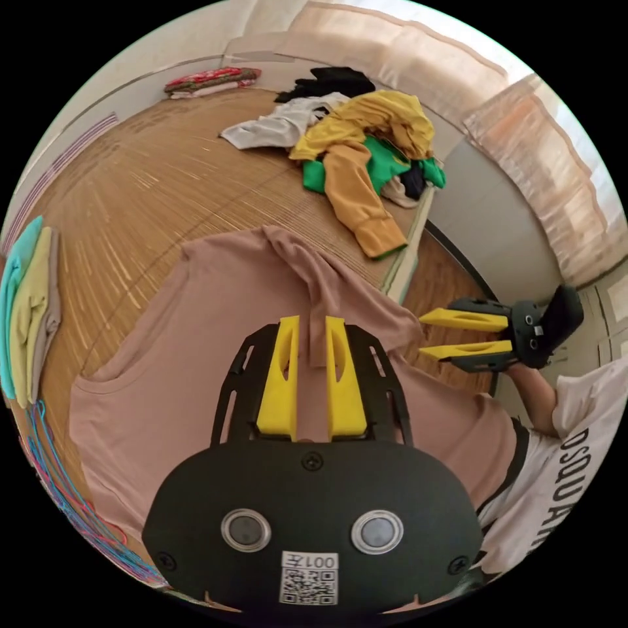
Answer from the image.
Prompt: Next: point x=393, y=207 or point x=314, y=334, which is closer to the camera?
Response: Point x=314, y=334 is closer.

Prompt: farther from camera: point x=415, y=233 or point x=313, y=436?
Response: It's point x=415, y=233.

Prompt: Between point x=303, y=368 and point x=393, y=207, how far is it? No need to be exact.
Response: They're about 39 cm apart.

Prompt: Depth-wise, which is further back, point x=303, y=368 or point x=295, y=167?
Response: Looks like point x=295, y=167.

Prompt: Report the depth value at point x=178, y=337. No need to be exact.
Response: 16 cm or so.

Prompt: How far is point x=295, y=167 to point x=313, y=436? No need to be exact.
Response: The distance is about 45 cm.

